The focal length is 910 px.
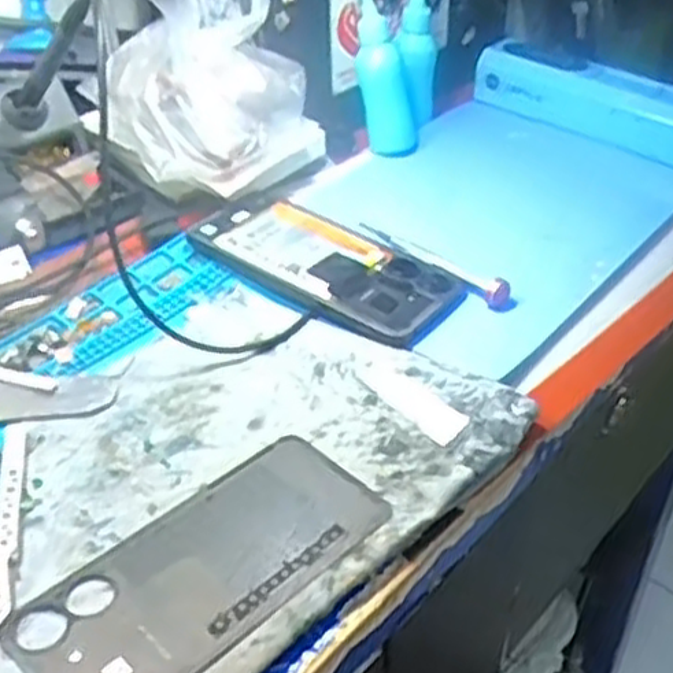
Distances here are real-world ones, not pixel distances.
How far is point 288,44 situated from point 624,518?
0.57 m

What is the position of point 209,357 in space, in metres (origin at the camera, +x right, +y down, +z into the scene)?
(-0.071, 0.011, 0.513)

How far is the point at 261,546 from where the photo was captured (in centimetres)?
41.4

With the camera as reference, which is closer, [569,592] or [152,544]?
[152,544]

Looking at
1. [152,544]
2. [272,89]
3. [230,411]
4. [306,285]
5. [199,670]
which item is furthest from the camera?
[272,89]

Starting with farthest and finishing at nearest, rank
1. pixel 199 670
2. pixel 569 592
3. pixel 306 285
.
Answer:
1. pixel 569 592
2. pixel 306 285
3. pixel 199 670

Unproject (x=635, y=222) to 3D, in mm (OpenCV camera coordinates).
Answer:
(250, -95, 752)

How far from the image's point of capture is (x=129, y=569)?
40.4cm

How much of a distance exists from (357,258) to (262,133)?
0.359ft

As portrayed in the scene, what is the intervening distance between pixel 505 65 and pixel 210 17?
0.814ft

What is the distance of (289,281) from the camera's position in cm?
54.6

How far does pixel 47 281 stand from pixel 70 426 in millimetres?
144

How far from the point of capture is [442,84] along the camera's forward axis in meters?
0.79

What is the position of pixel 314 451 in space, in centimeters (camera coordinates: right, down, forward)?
(-1.1, 5.8, 46.3)

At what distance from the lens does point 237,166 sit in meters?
0.60

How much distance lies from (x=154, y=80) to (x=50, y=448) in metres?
0.26

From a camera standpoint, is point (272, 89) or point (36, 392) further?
point (272, 89)

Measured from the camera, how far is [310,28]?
64.3 cm

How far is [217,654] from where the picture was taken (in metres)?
0.37

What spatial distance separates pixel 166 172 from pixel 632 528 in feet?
2.00

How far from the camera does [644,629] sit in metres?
1.34

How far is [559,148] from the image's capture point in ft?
2.46

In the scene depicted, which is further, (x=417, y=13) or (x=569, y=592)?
(x=569, y=592)
